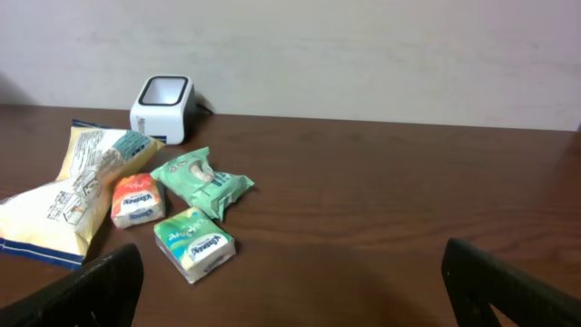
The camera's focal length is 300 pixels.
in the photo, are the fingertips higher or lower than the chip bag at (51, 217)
lower
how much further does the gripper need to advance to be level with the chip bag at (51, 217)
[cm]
16.0 cm
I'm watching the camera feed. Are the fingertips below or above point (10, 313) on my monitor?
above
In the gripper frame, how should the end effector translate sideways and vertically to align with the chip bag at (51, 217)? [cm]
22.9 cm left, then 9.4 cm down
